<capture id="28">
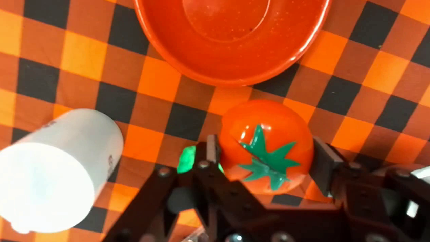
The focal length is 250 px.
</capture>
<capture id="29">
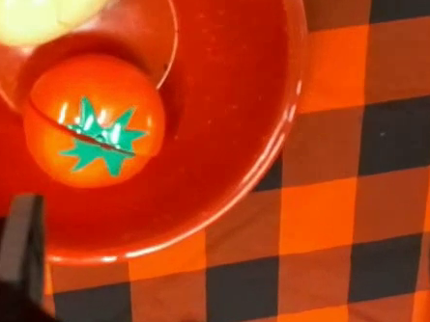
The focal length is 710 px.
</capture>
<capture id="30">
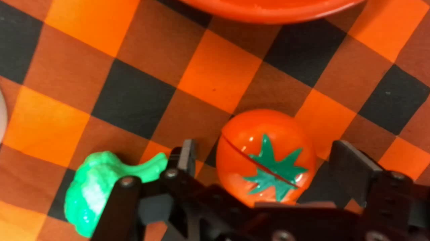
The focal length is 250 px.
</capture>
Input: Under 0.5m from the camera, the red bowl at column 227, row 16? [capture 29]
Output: Yes.
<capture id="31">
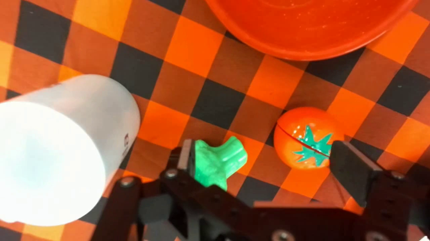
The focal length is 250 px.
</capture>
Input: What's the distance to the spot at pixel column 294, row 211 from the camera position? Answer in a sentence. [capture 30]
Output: The depth is 0.095m.
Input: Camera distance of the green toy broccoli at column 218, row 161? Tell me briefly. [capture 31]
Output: Estimated at 0.227m.
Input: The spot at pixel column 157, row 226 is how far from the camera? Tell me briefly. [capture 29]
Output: Somewhere near 0.307m.
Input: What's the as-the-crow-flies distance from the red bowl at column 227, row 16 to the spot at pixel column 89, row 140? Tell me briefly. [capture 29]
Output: Roughly 0.078m.
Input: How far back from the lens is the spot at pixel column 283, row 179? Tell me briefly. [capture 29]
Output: Close to 0.375m.
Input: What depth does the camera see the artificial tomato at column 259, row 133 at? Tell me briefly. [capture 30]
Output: Maybe 0.145m.
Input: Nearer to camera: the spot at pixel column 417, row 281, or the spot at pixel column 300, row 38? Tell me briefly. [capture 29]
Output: Going with the spot at pixel column 300, row 38.
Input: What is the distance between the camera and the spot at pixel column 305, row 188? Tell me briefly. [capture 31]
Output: 0.279m or so.
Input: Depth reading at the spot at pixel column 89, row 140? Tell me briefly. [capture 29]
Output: Looks like 0.284m.
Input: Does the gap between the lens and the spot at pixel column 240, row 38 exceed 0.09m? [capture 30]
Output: Yes.
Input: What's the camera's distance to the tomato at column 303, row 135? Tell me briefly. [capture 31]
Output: Somewhere near 0.216m.
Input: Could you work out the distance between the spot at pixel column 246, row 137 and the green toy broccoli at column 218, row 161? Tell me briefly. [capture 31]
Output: Somewhere around 0.046m.
